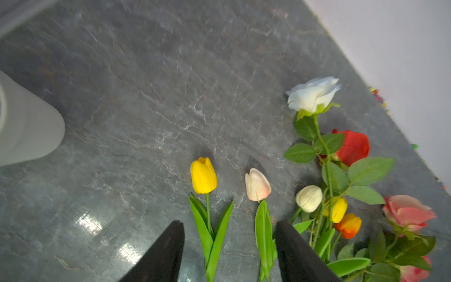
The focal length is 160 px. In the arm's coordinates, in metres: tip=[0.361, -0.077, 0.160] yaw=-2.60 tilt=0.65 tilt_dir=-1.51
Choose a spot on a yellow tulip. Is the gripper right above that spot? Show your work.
Yellow tulip: pixel (202, 172)
Where the gripper would land: (197, 188)
Offset right in the image ≈ 0.006 m
Offset up in the image ≈ 0.020 m
Image right, in the arm's axes = (cos(yaw), sin(yaw)) = (cos(-2.60), sin(-2.60)) = (-0.857, -0.516)
Image up, in the arm's axes = (-sin(yaw), cos(yaw)) = (0.516, -0.857)
Move = offset right · image right + offset up · image up = 0.006 · (-0.857, -0.516) + 0.020 · (0.516, -0.857) = (0.005, -0.020) m
New position = tip + move = (0.361, -0.077) + (0.005, -0.020) = (0.366, -0.097) m
Distance to move = √(0.005² + (-0.020)²) = 0.021 m
Lined up (within 0.02 m)? 0.021 ≥ 0.02, so no
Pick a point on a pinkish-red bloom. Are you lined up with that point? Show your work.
Pinkish-red bloom: pixel (404, 210)
Where the gripper would land: (197, 188)
Offset right in the image ≈ 0.400 m
Offset up in the image ≈ -0.063 m
Image right, in the arm's axes = (cos(yaw), sin(yaw)) = (cos(-2.60), sin(-2.60)) = (-0.857, -0.516)
Image up, in the arm's axes = (-sin(yaw), cos(yaw)) = (0.516, -0.857)
Move = offset right · image right + offset up · image up = 0.400 · (-0.857, -0.516) + (-0.063) · (0.516, -0.857) = (-0.375, -0.152) m
New position = tip + move = (0.361, -0.077) + (-0.375, -0.152) = (-0.014, -0.229) m
Distance to move = √((-0.375)² + (-0.152)²) = 0.405 m
Lined up (within 0.02 m)? 0.405 ≥ 0.02, so no
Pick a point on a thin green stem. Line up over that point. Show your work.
Thin green stem: pixel (209, 220)
Where the gripper would land: (197, 188)
Offset right in the image ≈ 0.018 m
Offset up in the image ≈ -0.045 m
Image right, in the arm's axes = (cos(yaw), sin(yaw)) = (cos(-2.60), sin(-2.60)) = (-0.857, -0.516)
Image up, in the arm's axes = (-sin(yaw), cos(yaw)) = (0.516, -0.857)
Move = offset right · image right + offset up · image up = 0.018 · (-0.857, -0.516) + (-0.045) · (0.516, -0.857) = (-0.039, 0.029) m
New position = tip + move = (0.361, -0.077) + (-0.039, 0.029) = (0.322, -0.048) m
Distance to move = √((-0.039)² + 0.029²) = 0.049 m
Lined up already (within 0.02 m)? 0.049 ≥ 0.02, so no
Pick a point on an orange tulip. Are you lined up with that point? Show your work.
Orange tulip: pixel (350, 224)
Where the gripper would land: (197, 188)
Offset right in the image ≈ 0.274 m
Offset up in the image ≈ -0.078 m
Image right, in the arm's axes = (cos(yaw), sin(yaw)) = (cos(-2.60), sin(-2.60)) = (-0.857, -0.516)
Image up, in the arm's axes = (-sin(yaw), cos(yaw)) = (0.516, -0.857)
Move = offset right · image right + offset up · image up = 0.274 · (-0.857, -0.516) + (-0.078) · (0.516, -0.857) = (-0.275, -0.075) m
New position = tip + move = (0.361, -0.077) + (-0.275, -0.075) = (0.086, -0.152) m
Distance to move = √((-0.275)² + (-0.075)²) = 0.285 m
Lined up (within 0.02 m)? 0.285 ≥ 0.02, so no
